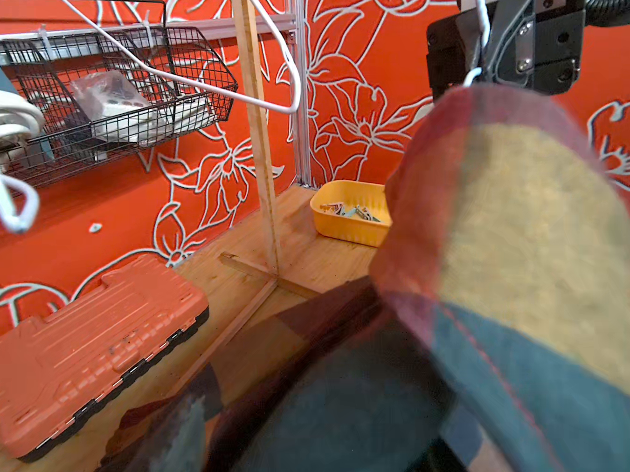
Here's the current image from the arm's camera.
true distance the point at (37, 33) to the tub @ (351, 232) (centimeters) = 56.6
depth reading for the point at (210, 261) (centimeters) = 65.1
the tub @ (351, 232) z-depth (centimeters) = 67.3
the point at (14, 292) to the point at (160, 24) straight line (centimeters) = 45.2
